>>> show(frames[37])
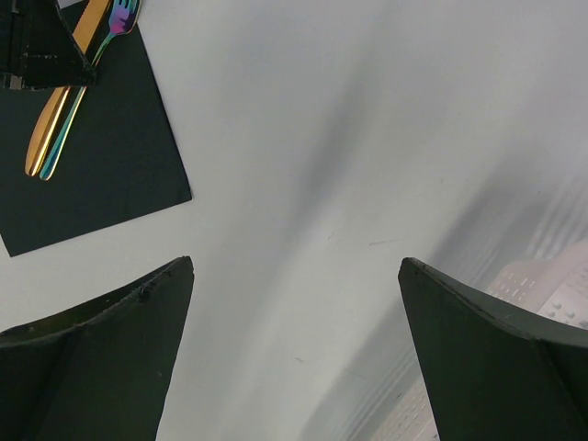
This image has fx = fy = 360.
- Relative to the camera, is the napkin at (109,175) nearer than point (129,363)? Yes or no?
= No
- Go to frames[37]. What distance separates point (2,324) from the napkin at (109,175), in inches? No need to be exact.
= 8
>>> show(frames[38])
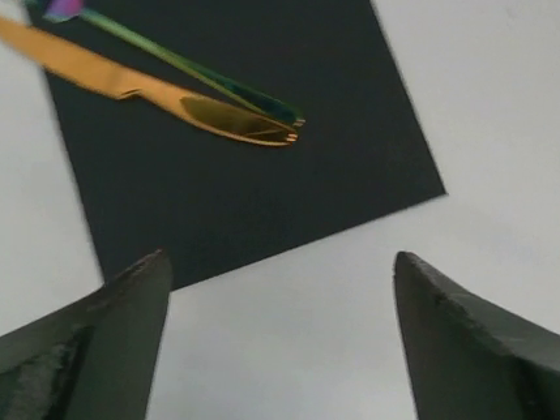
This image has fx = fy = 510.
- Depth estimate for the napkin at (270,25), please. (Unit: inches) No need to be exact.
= 12
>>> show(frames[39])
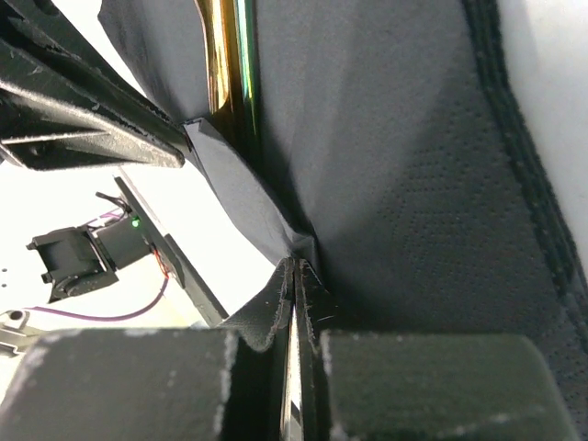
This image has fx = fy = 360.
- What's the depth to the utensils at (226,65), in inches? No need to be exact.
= 5
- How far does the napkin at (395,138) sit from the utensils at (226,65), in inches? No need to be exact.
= 3
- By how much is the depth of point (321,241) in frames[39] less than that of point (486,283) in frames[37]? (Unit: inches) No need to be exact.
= 8
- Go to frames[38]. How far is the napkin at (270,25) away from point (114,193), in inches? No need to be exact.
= 5
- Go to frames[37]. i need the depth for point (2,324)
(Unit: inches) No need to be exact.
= 14
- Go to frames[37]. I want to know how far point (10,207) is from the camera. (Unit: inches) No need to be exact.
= 14
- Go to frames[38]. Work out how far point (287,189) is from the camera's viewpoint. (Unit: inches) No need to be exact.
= 11
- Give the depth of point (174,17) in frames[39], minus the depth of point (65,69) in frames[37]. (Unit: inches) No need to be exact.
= -6
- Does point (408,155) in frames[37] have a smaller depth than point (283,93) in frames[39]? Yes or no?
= No
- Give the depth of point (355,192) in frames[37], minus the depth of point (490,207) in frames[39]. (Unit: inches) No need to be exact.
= 10
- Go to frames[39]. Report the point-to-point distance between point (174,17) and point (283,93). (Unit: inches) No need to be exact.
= 3
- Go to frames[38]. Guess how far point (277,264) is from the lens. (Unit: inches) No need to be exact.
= 11
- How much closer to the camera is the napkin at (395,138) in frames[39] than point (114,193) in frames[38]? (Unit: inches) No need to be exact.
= 9
